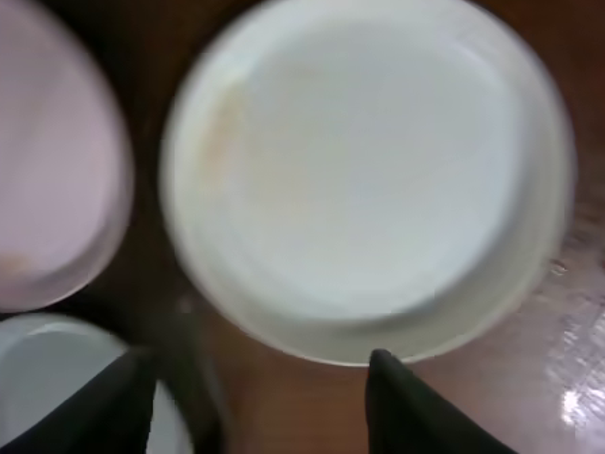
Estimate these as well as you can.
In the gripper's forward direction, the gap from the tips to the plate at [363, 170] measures 14 cm.
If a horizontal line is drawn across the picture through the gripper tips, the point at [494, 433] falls below it.
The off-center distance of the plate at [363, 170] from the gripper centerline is 5 cm to the right.
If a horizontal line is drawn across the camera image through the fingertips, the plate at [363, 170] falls above it.
